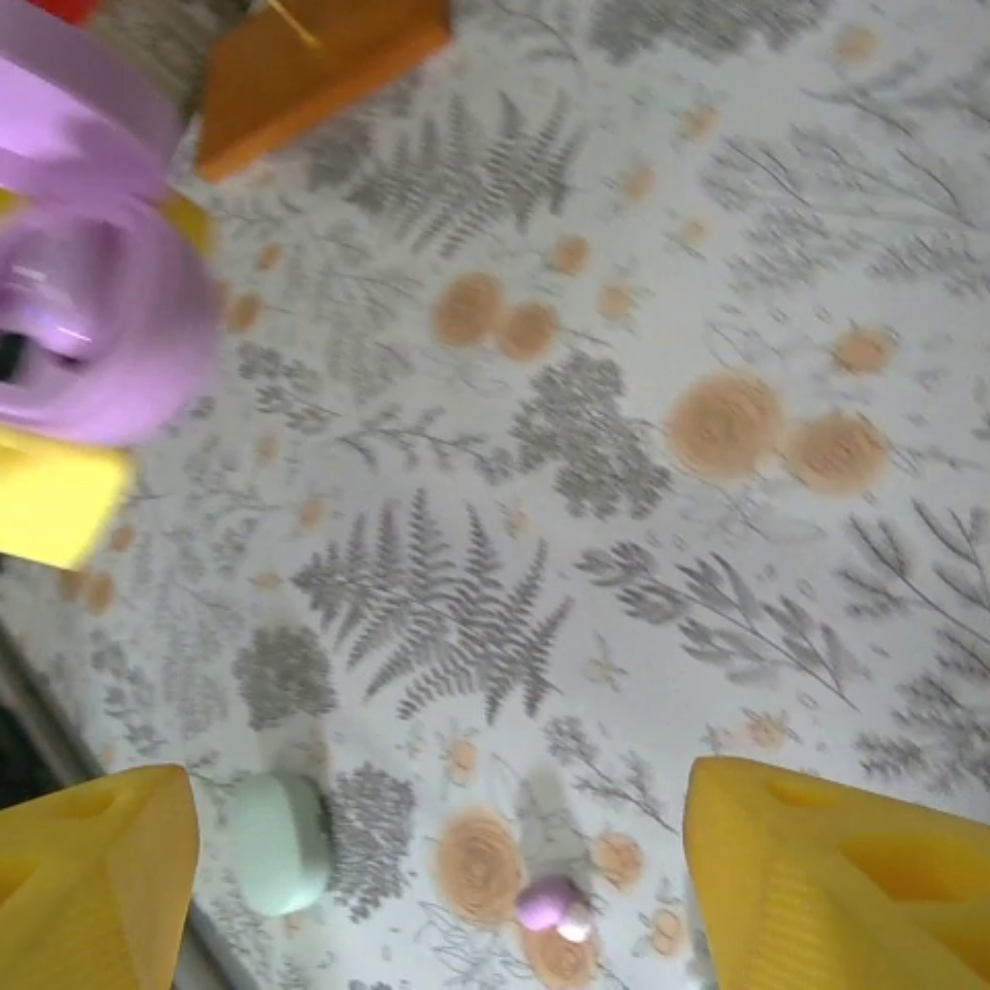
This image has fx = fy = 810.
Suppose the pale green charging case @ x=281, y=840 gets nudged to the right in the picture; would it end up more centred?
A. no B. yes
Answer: B. yes
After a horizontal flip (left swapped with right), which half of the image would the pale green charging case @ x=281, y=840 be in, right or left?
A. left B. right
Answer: B. right
